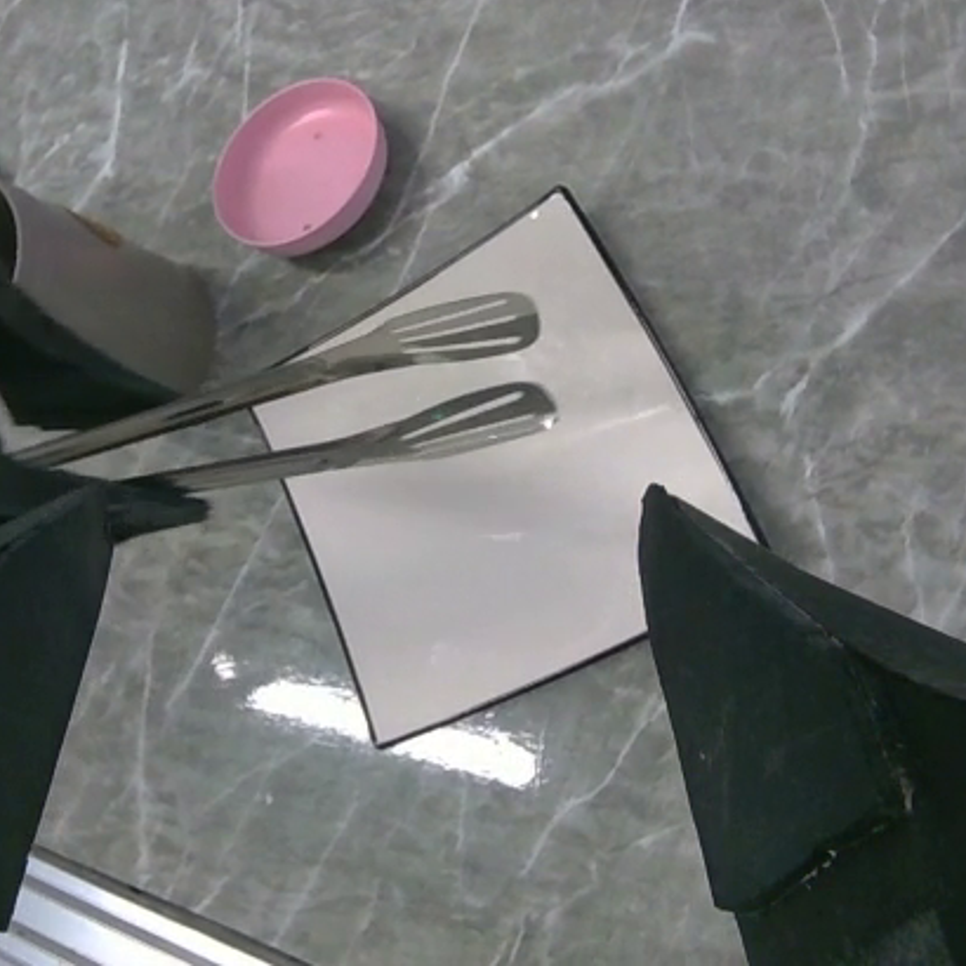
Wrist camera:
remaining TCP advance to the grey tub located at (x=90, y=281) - 10.8 in
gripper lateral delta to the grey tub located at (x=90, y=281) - 6.3 in to the left
